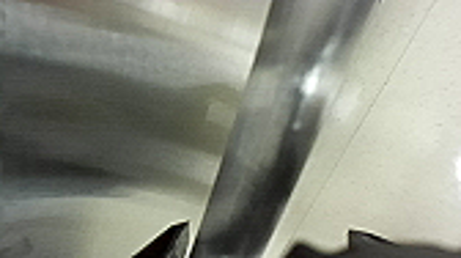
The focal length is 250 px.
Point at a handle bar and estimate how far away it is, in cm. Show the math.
Position in the image: (275, 138)
Opposite edges: (241, 109), (311, 140)
Size in pixels = √((311 - 241)² + (140 - 109)²) = 77 px
True size ≈ 3.7 cm
Distance from the camera = focal length · true size / size in pixels = 250 · 3.7 / 77 = 12.0 cm
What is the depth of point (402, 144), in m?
0.719
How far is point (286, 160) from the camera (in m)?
0.116
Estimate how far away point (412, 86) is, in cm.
69.6
